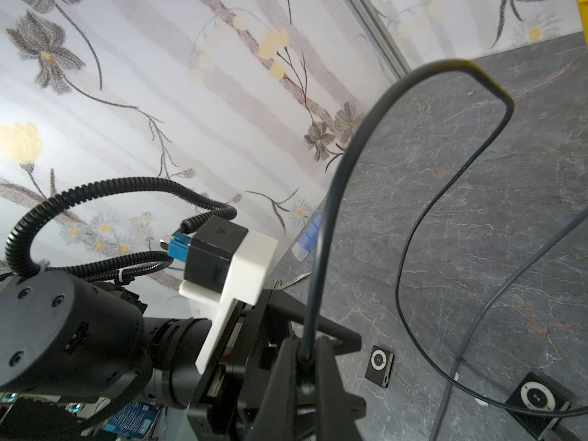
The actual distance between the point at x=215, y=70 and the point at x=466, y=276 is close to 61.8 cm.
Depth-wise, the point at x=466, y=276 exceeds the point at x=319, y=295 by 23.5 cm.
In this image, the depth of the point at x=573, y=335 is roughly 22.1 cm.
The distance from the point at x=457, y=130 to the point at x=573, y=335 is 34.1 cm.
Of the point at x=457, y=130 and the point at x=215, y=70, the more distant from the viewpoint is the point at x=215, y=70.
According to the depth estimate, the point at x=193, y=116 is 58.6 cm from the camera.
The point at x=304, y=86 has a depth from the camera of 64.4 cm.
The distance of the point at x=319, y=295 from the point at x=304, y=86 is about 66.7 cm.
